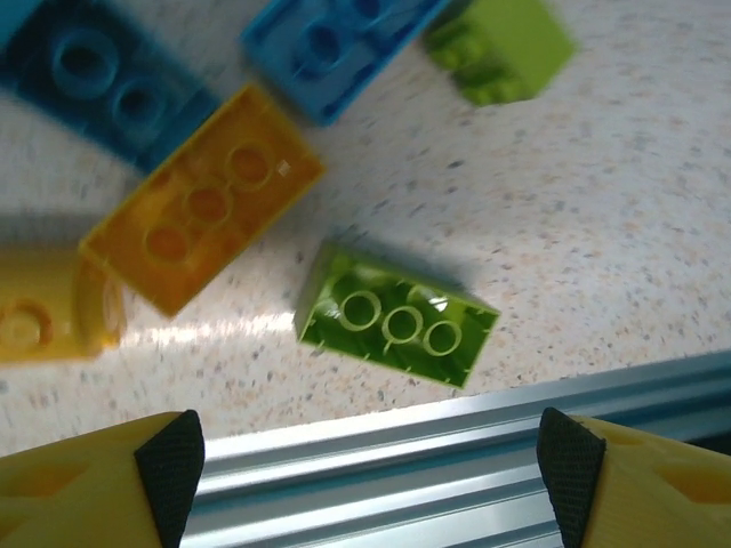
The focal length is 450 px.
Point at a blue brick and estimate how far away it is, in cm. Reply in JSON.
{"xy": [77, 59], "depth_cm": 10.3}
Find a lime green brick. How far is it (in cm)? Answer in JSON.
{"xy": [367, 308], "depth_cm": 14.7}
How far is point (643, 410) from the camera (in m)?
0.225
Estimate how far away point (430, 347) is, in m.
0.154
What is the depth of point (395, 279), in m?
0.149
